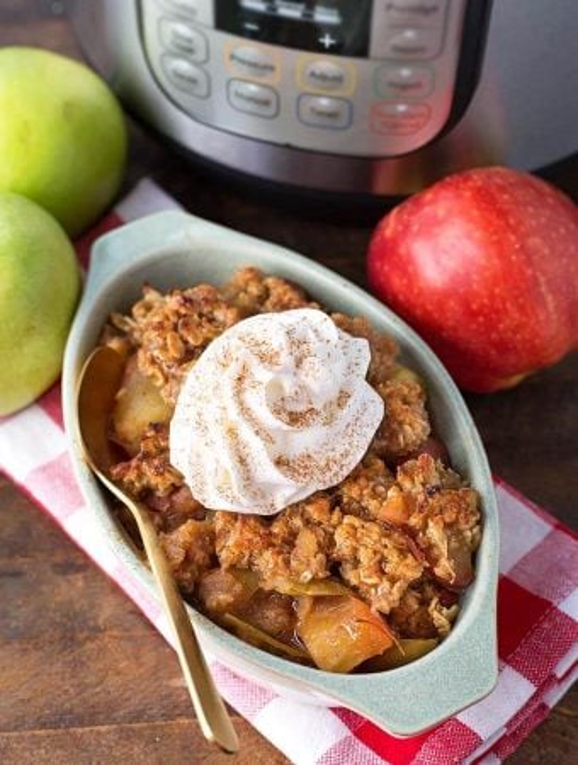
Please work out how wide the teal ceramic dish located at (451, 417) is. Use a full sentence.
Side to side, the width of the teal ceramic dish located at (451, 417) is about 0.130 meters.
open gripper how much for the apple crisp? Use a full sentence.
The estimated width of the apple crisp is 0.107 meters.
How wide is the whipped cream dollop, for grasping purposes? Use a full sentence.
To grasp the whipped cream dollop, the gripper must open about 0.064 meters.
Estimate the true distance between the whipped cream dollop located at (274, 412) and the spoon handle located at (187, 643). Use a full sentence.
Measured in 3D, the distance from the whipped cream dollop located at (274, 412) to the spoon handle located at (187, 643) is 0.085 meters.
